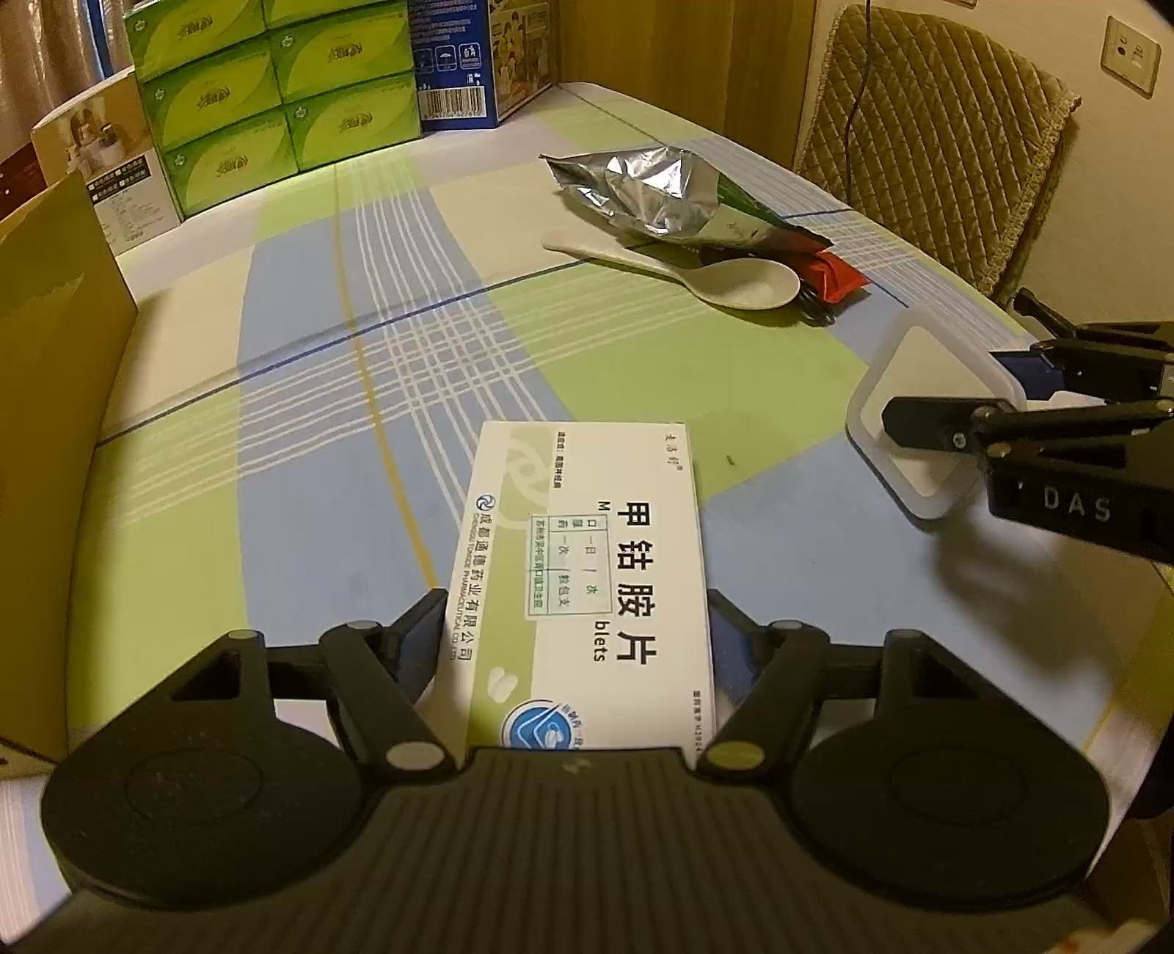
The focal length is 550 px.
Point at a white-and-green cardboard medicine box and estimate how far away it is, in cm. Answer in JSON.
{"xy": [587, 573], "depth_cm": 14.4}
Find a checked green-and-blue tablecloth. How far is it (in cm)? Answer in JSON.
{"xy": [308, 456], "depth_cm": 21.2}
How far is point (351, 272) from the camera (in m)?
0.305
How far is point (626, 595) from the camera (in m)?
0.139
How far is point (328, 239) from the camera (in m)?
0.337
